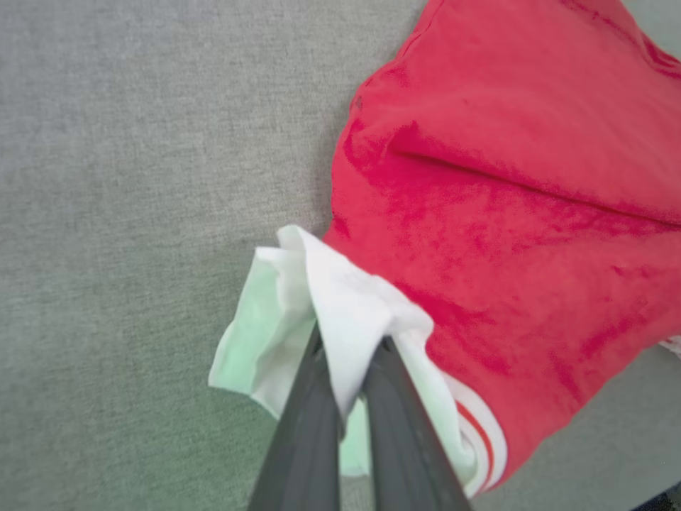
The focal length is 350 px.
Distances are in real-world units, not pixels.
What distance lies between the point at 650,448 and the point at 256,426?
0.177 m

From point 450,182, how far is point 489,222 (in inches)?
0.93

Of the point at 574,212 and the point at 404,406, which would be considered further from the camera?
the point at 574,212

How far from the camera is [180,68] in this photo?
14.4cm

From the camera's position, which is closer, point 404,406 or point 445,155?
point 404,406

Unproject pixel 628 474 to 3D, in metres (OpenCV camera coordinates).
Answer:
(0.130, 0.099, 0.147)

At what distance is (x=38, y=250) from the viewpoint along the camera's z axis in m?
0.122

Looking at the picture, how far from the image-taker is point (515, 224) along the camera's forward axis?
0.470ft

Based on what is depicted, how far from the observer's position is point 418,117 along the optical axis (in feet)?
0.425

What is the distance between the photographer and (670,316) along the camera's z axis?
0.438 feet

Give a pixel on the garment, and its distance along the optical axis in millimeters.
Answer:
[538,213], 145 millimeters

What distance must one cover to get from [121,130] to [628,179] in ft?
0.695

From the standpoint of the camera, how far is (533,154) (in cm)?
14.1

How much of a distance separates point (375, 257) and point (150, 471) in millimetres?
108

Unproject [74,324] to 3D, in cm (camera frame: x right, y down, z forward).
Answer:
(-9.2, 2.4, 12.0)

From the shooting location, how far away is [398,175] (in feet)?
0.457

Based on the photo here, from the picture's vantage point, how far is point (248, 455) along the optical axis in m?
0.125
